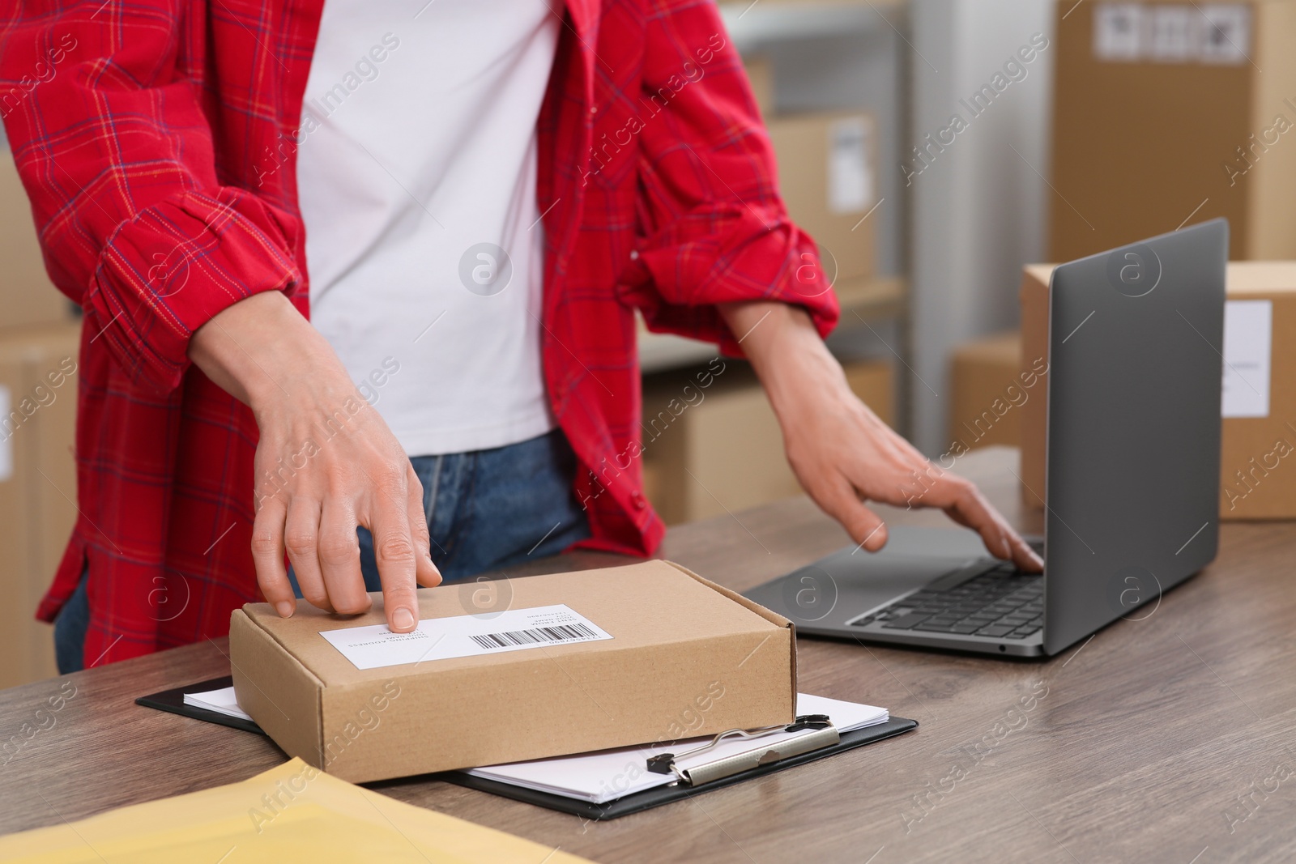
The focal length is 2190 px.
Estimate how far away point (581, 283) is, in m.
1.337
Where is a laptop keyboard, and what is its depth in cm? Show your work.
Position in the image: (972, 605)
Edge pixels: (853, 621), (1042, 597)
Span in pixels = sqrt((1042 - 853)^2 + (621 - 597)^2) = 191 px
True span: about 10.0 cm
Distance from the camera = focal length * true span / span in pixels = 2190 * 10.0 / 191 = 114.7 cm
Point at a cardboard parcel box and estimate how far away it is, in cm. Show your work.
Position in the image: (513, 670)
Edge pixels: (237, 693), (794, 650)
Span in pixels = sqrt((794 - 237)^2 + (693 - 650)^2) = 559 px
True span: about 23.9 cm
Distance from the camera = focal length * true span / span in pixels = 2190 * 23.9 / 559 = 93.6 cm
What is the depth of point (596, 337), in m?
1.338
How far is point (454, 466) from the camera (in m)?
1.243
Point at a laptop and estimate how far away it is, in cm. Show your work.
Position in the image: (1092, 475)
Edge pixels: (920, 647), (1228, 227)
Span in pixels = sqrt((1228 - 920)^2 + (647 - 227)^2) = 521 px
True span: about 27.3 cm
Distance from the camera = focal length * true span / span in pixels = 2190 * 27.3 / 521 = 114.8 cm
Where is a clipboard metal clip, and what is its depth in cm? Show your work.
Position in the image: (751, 755)
Edge pixels: (648, 770), (836, 728)
Span in pixels = sqrt((836 - 648)^2 + (770 - 728)^2) = 193 px
True span: about 8.2 cm
Distance from the camera = focal length * true span / span in pixels = 2190 * 8.2 / 193 = 93.0 cm
